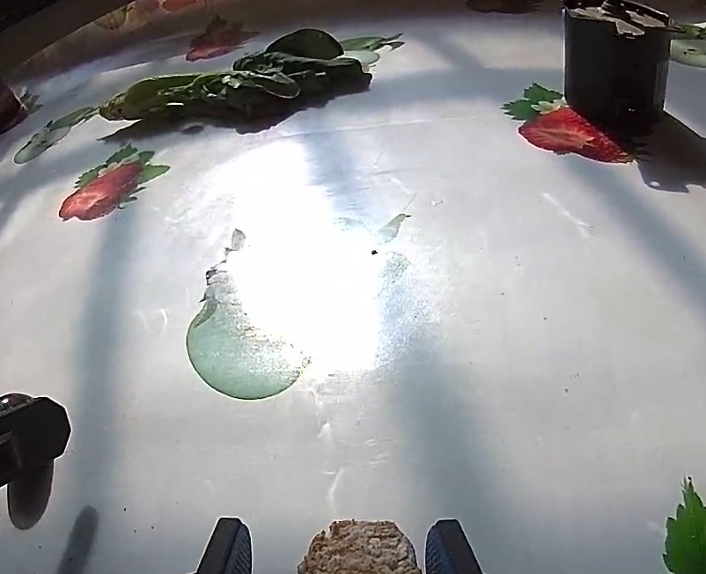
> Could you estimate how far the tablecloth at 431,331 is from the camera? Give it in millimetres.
166mm
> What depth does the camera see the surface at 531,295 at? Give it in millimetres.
171mm
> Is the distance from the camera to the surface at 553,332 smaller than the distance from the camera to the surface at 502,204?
Yes
